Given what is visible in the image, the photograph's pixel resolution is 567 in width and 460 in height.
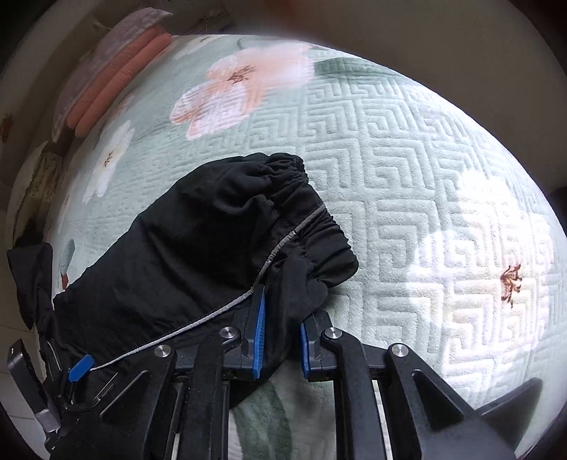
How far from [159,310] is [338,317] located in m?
0.123

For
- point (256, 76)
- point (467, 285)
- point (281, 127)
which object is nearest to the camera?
point (467, 285)

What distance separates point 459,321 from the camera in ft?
0.290

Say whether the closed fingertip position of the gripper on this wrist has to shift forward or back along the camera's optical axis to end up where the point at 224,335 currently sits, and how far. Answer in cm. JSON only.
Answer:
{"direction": "back", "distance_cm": 5.5}

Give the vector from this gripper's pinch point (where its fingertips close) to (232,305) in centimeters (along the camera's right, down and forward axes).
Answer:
(-3.3, 0.7, 0.0)

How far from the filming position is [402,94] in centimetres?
14.3

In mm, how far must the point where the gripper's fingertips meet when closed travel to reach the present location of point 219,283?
43

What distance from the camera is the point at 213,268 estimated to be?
5.23 inches

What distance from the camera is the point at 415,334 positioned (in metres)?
0.097

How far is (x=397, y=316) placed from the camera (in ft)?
0.342

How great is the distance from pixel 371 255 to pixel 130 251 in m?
0.181

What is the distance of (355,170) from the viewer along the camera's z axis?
0.139 meters

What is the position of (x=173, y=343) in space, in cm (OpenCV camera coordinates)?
(-7.8, 7.7, 12.7)

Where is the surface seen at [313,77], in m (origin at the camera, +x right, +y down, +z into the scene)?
(0.032, -0.167, 0.182)

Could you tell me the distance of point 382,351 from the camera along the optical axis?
7.0cm

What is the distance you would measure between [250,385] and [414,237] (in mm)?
140

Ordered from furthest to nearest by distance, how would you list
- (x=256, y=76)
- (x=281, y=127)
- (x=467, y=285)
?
(x=256, y=76) > (x=281, y=127) > (x=467, y=285)

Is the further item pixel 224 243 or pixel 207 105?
pixel 207 105

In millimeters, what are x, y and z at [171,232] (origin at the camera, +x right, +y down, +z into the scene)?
(-76, -2, 134)

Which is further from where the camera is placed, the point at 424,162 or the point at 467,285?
the point at 424,162

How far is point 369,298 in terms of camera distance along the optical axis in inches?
4.46

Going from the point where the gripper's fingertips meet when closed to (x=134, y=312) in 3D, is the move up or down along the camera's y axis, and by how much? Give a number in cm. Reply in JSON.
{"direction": "down", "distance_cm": 2.5}

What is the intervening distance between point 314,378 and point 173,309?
11.1 cm

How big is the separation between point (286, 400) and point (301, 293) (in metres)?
0.079

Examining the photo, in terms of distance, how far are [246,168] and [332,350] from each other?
10.7 centimetres

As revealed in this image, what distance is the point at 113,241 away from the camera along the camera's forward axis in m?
0.220
